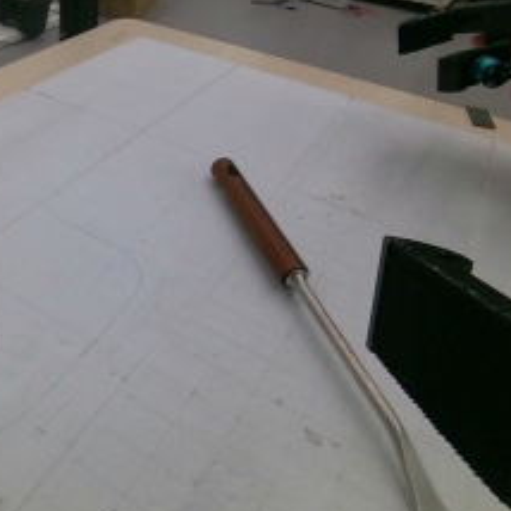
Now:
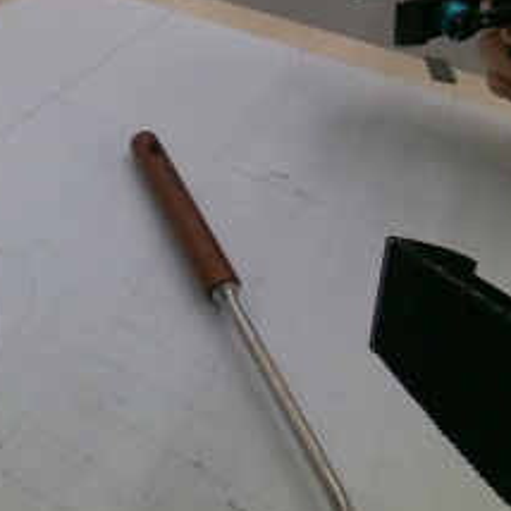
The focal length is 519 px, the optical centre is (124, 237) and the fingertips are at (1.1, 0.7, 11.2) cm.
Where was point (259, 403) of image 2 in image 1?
[327, 363]
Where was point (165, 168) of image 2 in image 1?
[242, 185]
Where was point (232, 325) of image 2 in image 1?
[303, 303]
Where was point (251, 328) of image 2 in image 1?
[319, 304]
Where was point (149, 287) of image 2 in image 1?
[232, 275]
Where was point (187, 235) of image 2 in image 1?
[262, 235]
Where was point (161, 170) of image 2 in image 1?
[238, 187]
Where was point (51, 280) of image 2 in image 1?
[154, 266]
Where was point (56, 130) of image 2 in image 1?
[147, 156]
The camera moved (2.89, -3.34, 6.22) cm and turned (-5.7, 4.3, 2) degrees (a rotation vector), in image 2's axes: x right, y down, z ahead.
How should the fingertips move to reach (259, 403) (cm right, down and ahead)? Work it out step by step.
Same point in image 1: (327, 363)
Lens distortion: small
Corrected for the turn = (327, 363) rotated by (5.7, -4.3, -2) degrees = (283, 301)
Parallax in y = 301 − 403 = -102 px
Pixels from centre = 301 − 237 = 64 px
Depth = (focal length × move down − pixels from centre × move ahead) / parallax = (519 × (-3.34) − 64 × 6.22) / (-102) = (-1733.46 − 398.08) / (-102) = -2131.54 / (-102) = 20.9 cm
Right of the camera = (x − centre x) × depth / focal length = (259 − 124) × 20.9 / 519 = 5.4 cm
Down from the camera = (y − centre y) × depth / focal length = (403 − 237) × 20.9 / 519 = 6.7 cm
From the fingertips = (right, down, depth) − fingertips = (5.4, 6.7, 20.9) − (1.1, 0.7, 11.2) = (4.3, 6.0, 9.7) cm
Between the fingers? no
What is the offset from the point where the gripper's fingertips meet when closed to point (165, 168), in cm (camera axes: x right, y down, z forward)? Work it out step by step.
Same point in image 1: (242, 185)
Lens distortion: small
Corrected for the turn = (242, 185) rotated by (5.7, -4.3, -2) degrees = (200, 130)
Parallax in y = 130 − 168 = -38 px
Pixels from centre = 130 − 237 = -107 px
Depth = (focal length × move down − pixels from centre × move ahead) / parallax = (519 × (-3.34) − (-107) × 6.22) / (-38) = (-1733.46 − (-665.54)) / (-38) = -1067.92 / (-38) = 28.1 cm
Right of the camera = (x − centre x) × depth / focal length = (165 − 124) × 28.1 / 519 = 2.2 cm
Down from the camera = (y − centre y) × depth / focal length = (168 − 237) × 28.1 / 519 = -3.7 cm
From the fingertips = (right, down, depth) − fingertips = (2.2, -3.7, 28.1) − (1.1, 0.7, 11.2) = (1.1, -4.4, 16.9) cm
Between the fingers? no
